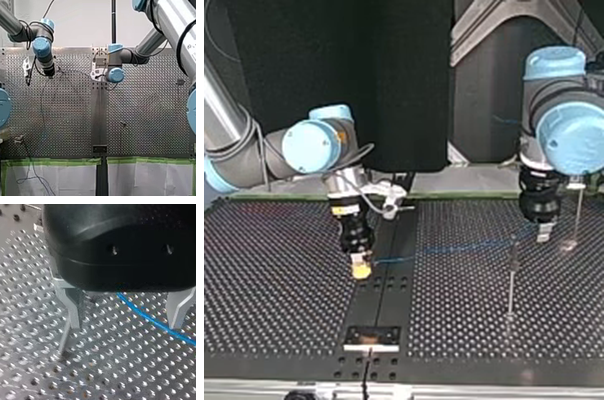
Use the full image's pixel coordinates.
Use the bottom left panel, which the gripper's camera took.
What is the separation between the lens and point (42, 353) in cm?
30.3

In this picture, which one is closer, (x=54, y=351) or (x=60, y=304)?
(x=54, y=351)

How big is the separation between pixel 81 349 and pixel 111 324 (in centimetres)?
6.1

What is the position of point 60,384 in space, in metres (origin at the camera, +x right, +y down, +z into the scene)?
(-0.043, 0.096, 0.287)

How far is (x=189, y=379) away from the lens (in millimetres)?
333

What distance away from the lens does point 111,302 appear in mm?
376

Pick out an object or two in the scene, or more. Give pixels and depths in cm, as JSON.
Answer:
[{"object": "thin metal post", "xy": [64, 336], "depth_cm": 26.9}]

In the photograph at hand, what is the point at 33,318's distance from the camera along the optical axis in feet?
1.071

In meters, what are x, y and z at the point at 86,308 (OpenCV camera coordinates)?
(-0.016, 0.009, 0.358)

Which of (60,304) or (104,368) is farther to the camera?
(60,304)

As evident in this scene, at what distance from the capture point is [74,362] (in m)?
0.306

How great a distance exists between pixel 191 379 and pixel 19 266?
0.958 feet

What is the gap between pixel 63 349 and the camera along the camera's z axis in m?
0.293

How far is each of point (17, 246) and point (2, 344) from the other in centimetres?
16.6

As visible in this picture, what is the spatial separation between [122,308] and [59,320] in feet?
0.325

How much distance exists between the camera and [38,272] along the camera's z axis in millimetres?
375

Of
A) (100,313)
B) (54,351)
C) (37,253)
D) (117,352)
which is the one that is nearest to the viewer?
(54,351)

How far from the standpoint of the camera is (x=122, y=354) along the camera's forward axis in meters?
0.330
